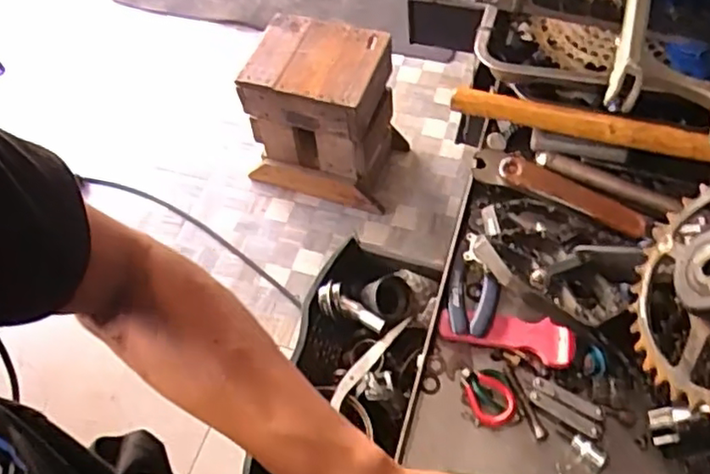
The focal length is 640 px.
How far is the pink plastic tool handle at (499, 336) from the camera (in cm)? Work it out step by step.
Edge pixels: (441, 314), (575, 350)
Physical size ≈ 12.7 cm
Size in the image = √((575 - 441)² + (350 - 314)²) = 139 px
Distance from the camera = focal length · physical size / size in the image = 640 · 12.7 / 139 = 58.5 cm
